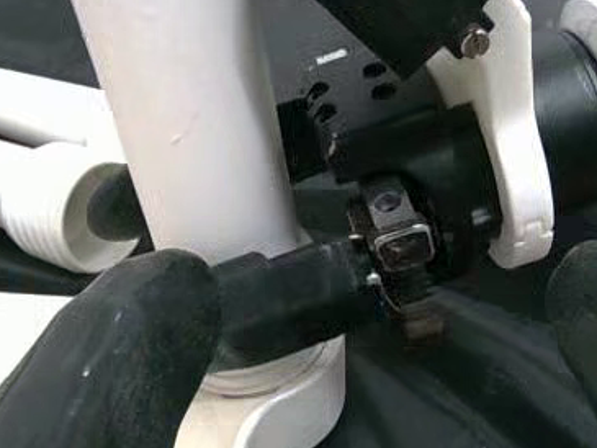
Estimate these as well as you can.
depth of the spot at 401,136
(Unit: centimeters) 14.2 cm
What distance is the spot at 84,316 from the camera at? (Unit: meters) 0.072 m
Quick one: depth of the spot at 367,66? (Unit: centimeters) 15.7 cm
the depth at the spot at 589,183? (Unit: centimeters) 15.7 cm
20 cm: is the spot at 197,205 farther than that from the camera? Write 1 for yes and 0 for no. 0
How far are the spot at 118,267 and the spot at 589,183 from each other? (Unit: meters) 0.118 m
